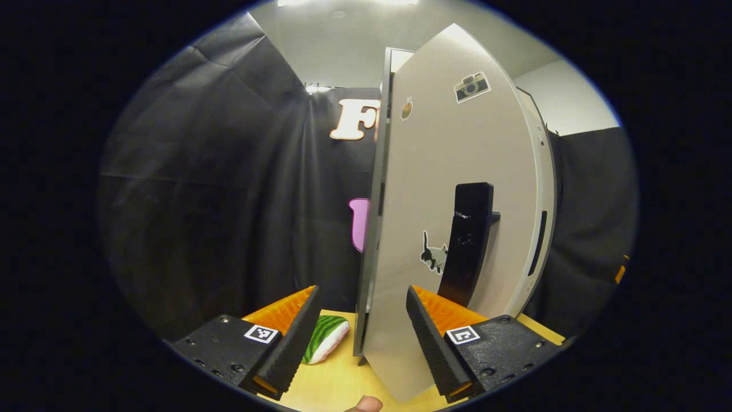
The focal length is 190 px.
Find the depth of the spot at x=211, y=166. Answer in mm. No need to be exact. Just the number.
367
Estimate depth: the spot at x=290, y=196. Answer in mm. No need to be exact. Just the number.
884
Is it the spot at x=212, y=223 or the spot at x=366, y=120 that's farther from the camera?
spot at x=366, y=120
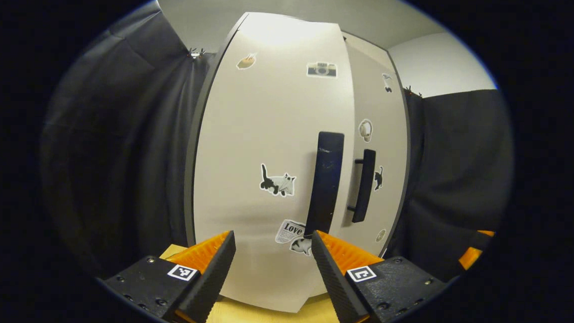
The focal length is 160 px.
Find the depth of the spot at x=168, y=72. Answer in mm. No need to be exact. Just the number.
492
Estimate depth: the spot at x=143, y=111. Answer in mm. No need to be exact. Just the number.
412
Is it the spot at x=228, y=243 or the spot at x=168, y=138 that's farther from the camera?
spot at x=168, y=138
